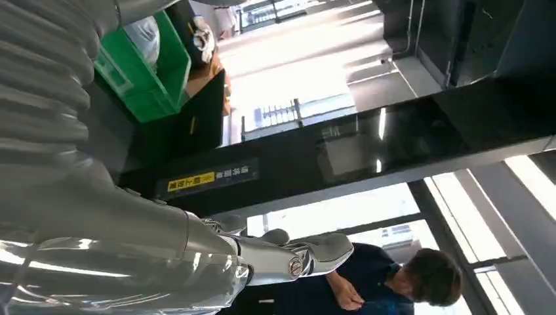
(1) Is the point at (278, 197) nearer the camera than the point at (197, 75), or is it the reverse? Reply in plain English.
Solution: Pretty sure it's the point at (278, 197).
(2) If you measured straight from the point at (197, 75) to the point at (278, 197) with a ruler, what would you get? Reply in plain English.
Solution: roughly 746 mm
